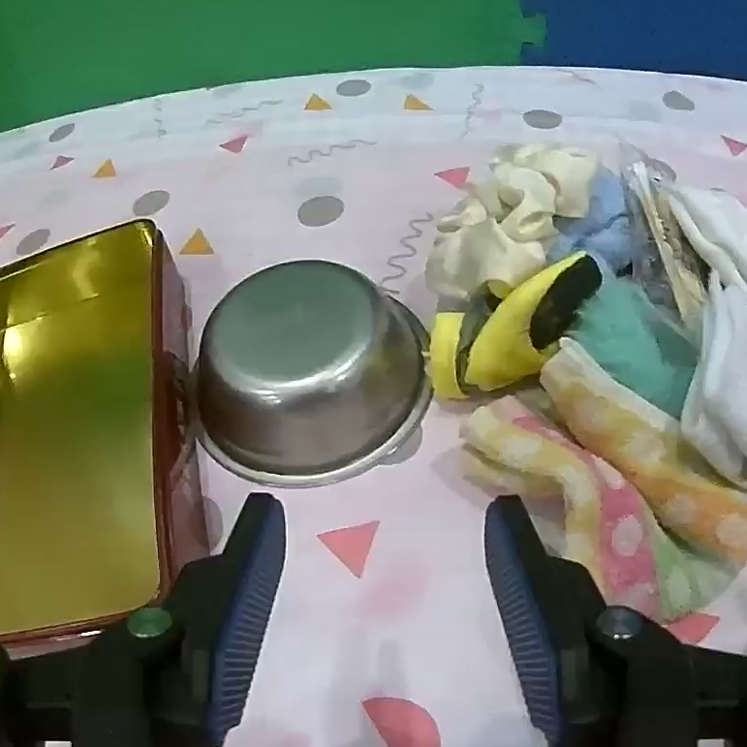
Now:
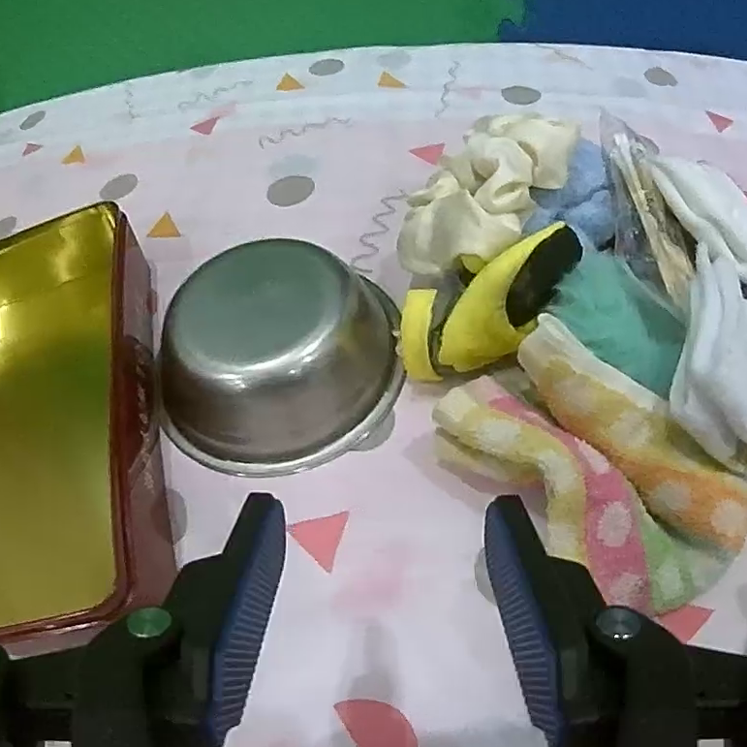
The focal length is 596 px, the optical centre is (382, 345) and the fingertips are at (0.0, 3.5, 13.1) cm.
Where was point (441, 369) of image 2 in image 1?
[467, 388]
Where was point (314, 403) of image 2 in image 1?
[344, 418]
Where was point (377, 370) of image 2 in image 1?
[405, 388]
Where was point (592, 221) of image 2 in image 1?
[611, 248]
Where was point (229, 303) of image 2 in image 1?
[264, 321]
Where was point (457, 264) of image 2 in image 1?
[484, 289]
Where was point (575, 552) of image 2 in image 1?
[589, 561]
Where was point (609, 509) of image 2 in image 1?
[623, 521]
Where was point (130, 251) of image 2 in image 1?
[166, 268]
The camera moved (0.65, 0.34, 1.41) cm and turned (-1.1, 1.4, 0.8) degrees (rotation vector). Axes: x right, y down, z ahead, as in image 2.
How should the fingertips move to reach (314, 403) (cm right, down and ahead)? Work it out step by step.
In image 1: (344, 418)
Lens distortion: too large to triangulate
Depth: about 24.9 cm
Right of the camera = (x - centre x) * depth / focal length = (314 - 382) * 24.9 / 596 = -2.8 cm
Down from the camera = (y - centre y) * depth / focal length = (403 - 345) * 24.9 / 596 = 2.4 cm
Offset = (right, down, depth) - fingertips = (-2.8, 2.4, 24.9) - (0.0, 3.5, 13.1) = (-2.8, -1.1, 11.8) cm
Between the fingers? no
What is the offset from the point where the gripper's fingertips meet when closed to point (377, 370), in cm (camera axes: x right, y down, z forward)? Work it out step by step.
In image 1: (405, 388)
Lens distortion: small
Without the rotation = (405, 388) rotated by (1.1, -1.4, -0.8) degrees = (391, 376)
Disparity in x = 391 - 377 = 14 px
Pixels from centre = 391 - 382 = 9 px
Depth = (focal length * move right - pixels from centre * move ahead) / disparity = (596 * 0.65 - 9 * 1.41) / 14 = (387.4 - 12.69) / 14 = 374.71 / 14 = 26.8 cm
Right of the camera = (x - centre x) * depth / focal length = (377 - 382) * 26.8 / 596 = -0.2 cm
Down from the camera = (y - centre y) * depth / focal length = (370 - 345) * 26.8 / 596 = 1.1 cm
Offset = (right, down, depth) - fingertips = (-0.2, 1.1, 26.8) - (0.0, 3.5, 13.1) = (-0.2, -2.4, 13.7) cm
Between the fingers? no
